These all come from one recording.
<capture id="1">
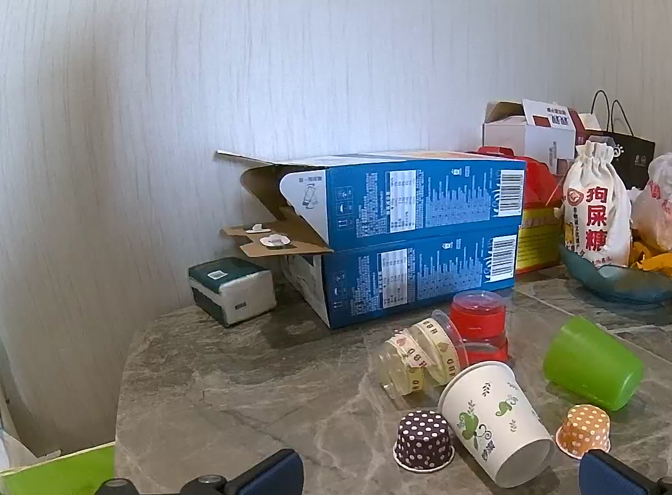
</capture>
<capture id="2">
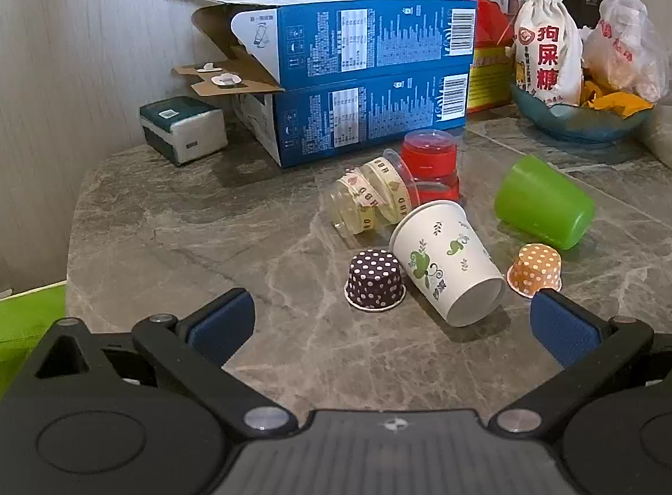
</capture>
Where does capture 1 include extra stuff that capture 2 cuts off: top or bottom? Top.
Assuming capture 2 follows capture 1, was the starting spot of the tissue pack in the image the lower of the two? Yes.
